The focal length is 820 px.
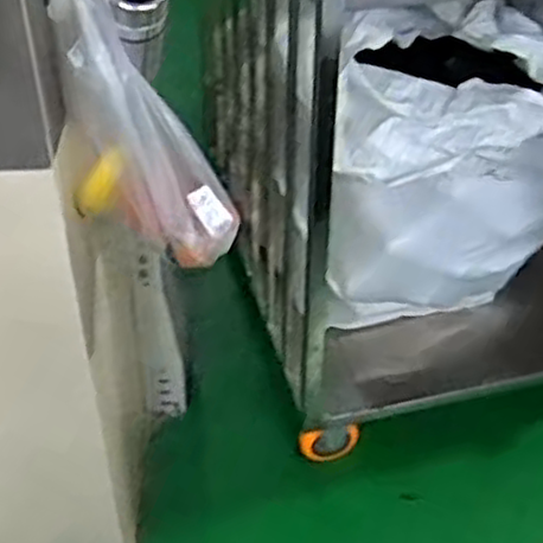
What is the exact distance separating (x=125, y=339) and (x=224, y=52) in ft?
1.885

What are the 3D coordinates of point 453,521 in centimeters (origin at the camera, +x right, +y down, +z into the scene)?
(28.1, 38.0, 134.4)

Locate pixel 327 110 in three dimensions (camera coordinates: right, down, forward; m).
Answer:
(0.068, -0.193, 0.974)

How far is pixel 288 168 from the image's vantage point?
1.429m

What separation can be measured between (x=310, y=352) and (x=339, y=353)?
0.067 metres

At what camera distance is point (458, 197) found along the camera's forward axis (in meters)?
1.138

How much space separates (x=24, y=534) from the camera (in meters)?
1.160

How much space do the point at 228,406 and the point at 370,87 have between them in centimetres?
64.6

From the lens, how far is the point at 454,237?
1.149 m

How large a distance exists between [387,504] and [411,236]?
48.2 cm

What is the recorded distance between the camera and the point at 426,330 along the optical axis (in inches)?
58.40

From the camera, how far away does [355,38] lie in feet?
3.562

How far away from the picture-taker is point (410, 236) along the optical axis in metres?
1.150

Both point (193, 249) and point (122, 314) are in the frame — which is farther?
point (122, 314)

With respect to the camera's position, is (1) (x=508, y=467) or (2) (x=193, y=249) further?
(1) (x=508, y=467)

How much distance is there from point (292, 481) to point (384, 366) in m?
0.252

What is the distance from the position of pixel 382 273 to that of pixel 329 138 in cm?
25.6

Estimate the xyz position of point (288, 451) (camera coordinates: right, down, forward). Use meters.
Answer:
(0.028, 0.296, 1.437)

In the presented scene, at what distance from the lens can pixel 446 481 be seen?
1.379 m

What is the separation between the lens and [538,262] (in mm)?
1449
